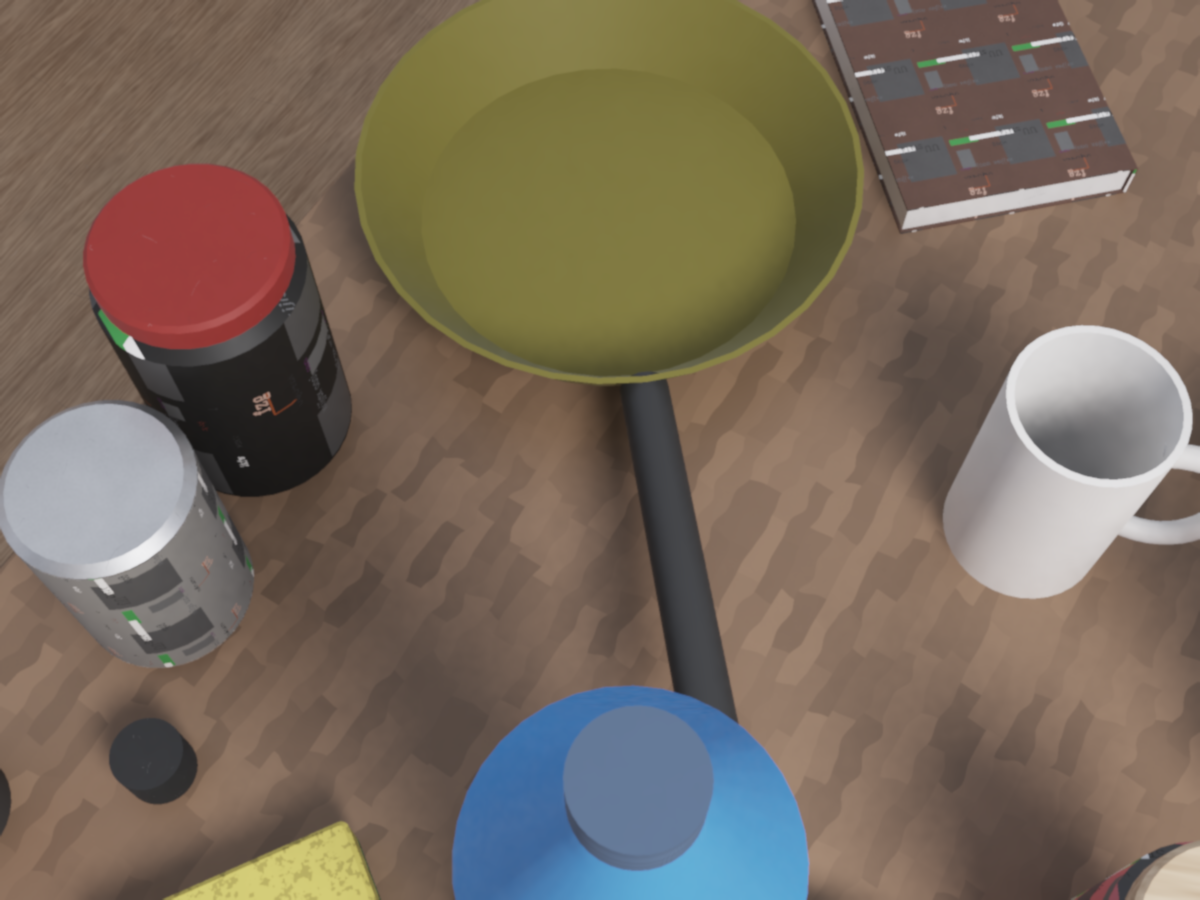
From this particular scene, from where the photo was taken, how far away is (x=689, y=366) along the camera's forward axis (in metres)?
0.648

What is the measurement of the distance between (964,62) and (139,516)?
0.471 m

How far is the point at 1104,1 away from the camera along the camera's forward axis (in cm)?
79.5

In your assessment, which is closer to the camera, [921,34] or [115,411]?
[115,411]

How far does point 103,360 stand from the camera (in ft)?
5.184

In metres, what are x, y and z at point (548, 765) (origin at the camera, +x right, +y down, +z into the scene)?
(-0.012, 0.072, 0.331)

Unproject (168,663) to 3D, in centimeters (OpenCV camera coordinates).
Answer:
(-18.2, 9.0, 61.6)

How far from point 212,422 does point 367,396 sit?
0.106 metres

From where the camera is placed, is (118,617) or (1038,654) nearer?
(118,617)

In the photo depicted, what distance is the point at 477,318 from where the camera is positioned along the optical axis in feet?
2.291

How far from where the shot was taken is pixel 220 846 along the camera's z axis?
0.591m

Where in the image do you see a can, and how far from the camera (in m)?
(127, 532), 0.533 m

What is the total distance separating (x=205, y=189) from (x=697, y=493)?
0.822ft

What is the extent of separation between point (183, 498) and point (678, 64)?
366mm

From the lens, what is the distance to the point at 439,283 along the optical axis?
70.7cm

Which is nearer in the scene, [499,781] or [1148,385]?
[499,781]

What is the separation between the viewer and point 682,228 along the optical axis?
72.2cm

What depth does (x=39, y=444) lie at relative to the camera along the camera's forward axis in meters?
0.549

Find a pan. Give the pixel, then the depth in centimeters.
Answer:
(615, 219), 72.4 centimeters
